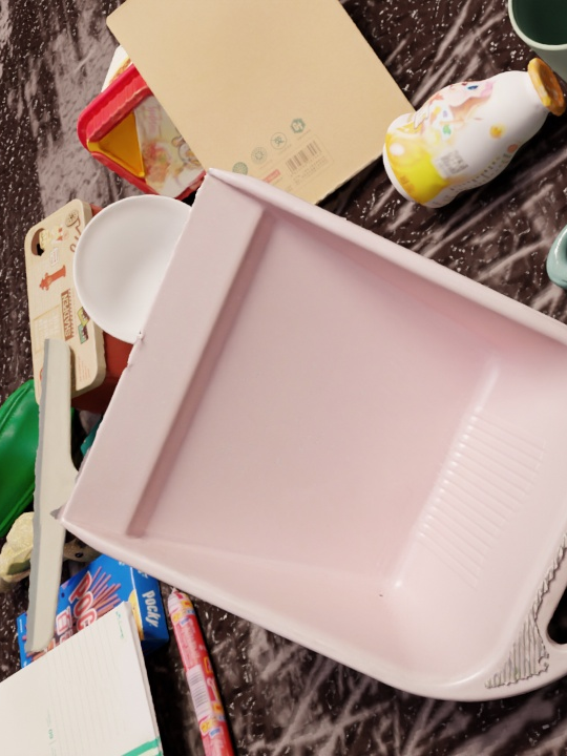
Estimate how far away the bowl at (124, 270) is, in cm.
77.3
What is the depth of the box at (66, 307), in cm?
83.4
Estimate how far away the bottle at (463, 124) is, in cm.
58.8
